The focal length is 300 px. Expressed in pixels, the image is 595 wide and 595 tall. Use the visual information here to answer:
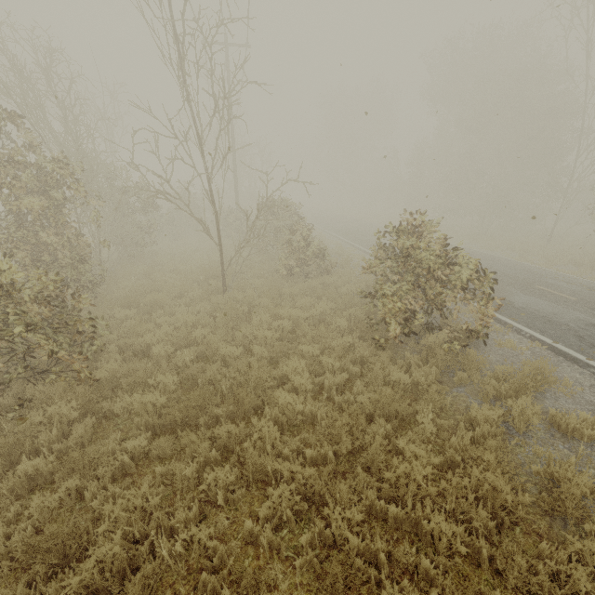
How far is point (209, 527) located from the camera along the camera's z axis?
3703 mm

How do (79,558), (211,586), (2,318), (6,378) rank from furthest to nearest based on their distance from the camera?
(6,378), (2,318), (79,558), (211,586)

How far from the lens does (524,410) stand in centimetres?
500

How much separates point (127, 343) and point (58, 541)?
460cm

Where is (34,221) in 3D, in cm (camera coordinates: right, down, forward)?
(-688, -199, 780)

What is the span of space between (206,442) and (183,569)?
137 cm

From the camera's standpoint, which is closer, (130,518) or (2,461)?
(130,518)

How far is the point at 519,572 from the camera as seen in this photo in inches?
126

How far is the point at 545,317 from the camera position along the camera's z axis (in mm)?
8977

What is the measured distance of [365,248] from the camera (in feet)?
61.7

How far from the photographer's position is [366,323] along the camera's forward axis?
24.0 ft

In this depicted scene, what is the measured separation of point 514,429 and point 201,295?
8.91 m

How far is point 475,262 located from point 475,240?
18914 mm

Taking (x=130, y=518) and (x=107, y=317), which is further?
(x=107, y=317)

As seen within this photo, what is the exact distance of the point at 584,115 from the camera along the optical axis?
1808 centimetres

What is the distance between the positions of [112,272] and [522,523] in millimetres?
13696

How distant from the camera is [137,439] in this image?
456 cm

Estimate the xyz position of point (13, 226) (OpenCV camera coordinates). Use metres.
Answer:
(-7.36, -1.84, 7.71)

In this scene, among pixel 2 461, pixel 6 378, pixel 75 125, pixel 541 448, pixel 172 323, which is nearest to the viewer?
pixel 2 461

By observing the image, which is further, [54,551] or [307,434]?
[307,434]

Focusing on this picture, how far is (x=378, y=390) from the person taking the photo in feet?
18.0

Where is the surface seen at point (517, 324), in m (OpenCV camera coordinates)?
(6.36, 0.79, 8.61)
